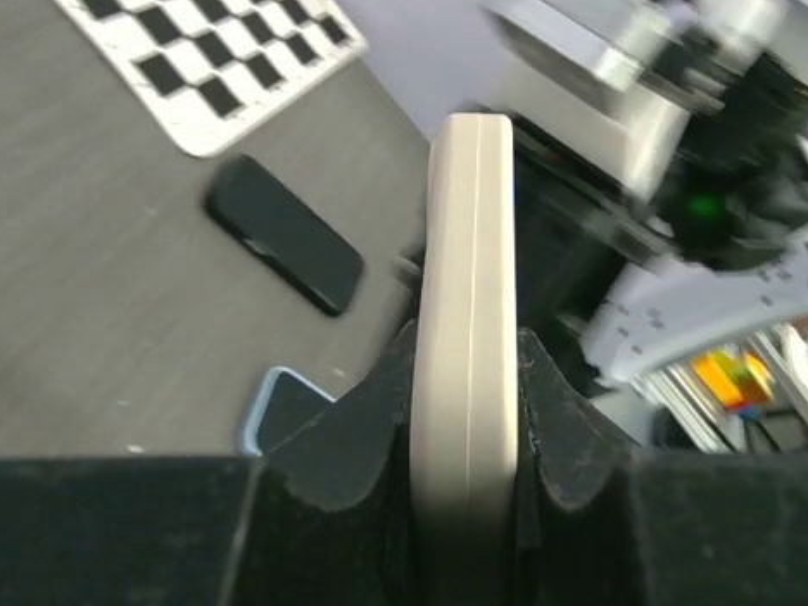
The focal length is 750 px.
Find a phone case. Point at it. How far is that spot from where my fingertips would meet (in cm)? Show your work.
Where the fingertips would meet: at (460, 327), depth ≈ 14.9 cm
Phone case: at (284, 235), depth ≈ 61.7 cm
Forward = object depth − fingertip depth = 61.7 − 14.9 = 46.8 cm
Right of the fingertips ≈ -15.6 cm
Down from the fingertips ≈ -1.8 cm
Distance = √(forward² + right² + down²) = √(46.8² + (-15.6)² + (-1.8)²) = 49.4 cm
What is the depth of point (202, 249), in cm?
56.3
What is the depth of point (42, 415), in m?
0.423
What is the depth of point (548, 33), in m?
0.191
